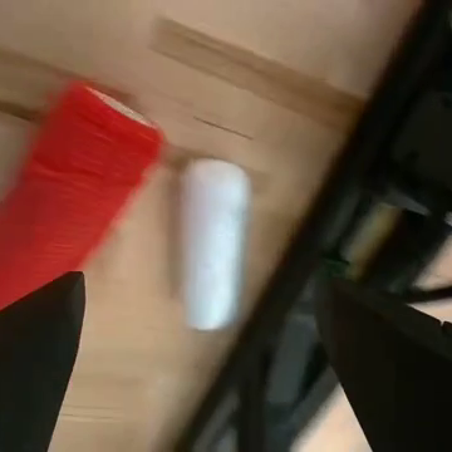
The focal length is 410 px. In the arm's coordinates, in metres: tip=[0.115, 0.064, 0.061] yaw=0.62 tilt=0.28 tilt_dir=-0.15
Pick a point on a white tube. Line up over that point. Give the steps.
White tube: pixel (216, 190)
Going straight down, the gripper lands at: (156, 168)
Error right in the picture ≈ 0.027 m
Error up in the picture ≈ -0.011 m
Picture right, in the arm's axes = (cos(yaw), sin(yaw)) = (cos(0.62), sin(0.62)) = (0.814, 0.581)
Picture up, in the arm's axes = (-sin(yaw), cos(yaw)) = (-0.581, 0.814)
Move = error right × picture right + error up × picture up = 0.027 × (0.814, 0.581) + (-0.011) × (-0.581, 0.814) = (0.028, 0.007) m
Goal = tip + move = (0.115, 0.064) + (0.028, 0.007) = (0.143, 0.071) m
Length of the move = √(0.028² + 0.007²) = 0.029 m
Lined up already (within 0.02 m)? 0.029 ≥ 0.02, so no
